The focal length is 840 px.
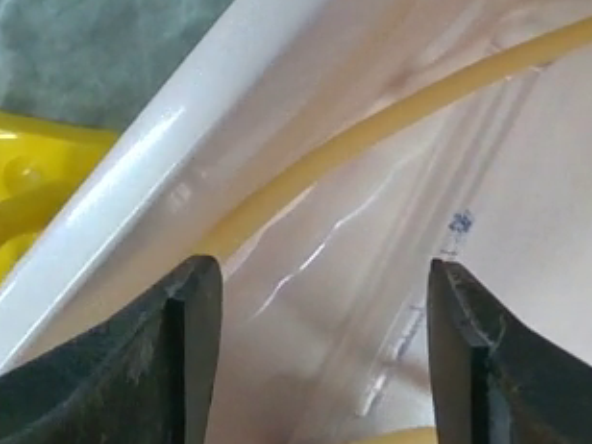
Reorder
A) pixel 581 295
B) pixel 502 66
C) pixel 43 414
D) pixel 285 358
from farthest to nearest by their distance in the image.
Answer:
pixel 285 358 → pixel 581 295 → pixel 502 66 → pixel 43 414

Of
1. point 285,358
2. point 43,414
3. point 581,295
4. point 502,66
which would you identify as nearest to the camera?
point 43,414

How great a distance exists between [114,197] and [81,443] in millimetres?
63

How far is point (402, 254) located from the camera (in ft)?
0.920

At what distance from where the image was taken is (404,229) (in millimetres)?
278

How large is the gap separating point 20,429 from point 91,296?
0.079 metres

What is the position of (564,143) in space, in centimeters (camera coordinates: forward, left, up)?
(25.5, -8.4, 2.5)

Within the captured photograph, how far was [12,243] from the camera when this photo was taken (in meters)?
0.257

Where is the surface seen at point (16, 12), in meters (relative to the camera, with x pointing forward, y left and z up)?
(0.306, 0.101, 0.076)

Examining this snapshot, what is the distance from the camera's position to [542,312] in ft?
0.880

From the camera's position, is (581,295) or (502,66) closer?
(502,66)

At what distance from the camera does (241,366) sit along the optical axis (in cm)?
31.0

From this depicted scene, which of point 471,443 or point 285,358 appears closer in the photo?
point 471,443

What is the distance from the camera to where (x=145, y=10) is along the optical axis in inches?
11.43

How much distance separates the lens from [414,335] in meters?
0.286

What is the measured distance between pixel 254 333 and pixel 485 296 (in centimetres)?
19.0

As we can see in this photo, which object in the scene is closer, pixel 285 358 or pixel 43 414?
pixel 43 414

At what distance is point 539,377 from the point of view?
90mm

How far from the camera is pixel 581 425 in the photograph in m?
0.073

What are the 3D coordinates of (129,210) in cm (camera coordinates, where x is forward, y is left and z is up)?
(14.4, 2.8, 0.2)

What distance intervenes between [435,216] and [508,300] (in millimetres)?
37

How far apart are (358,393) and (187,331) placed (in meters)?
0.175

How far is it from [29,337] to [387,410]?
0.164 meters
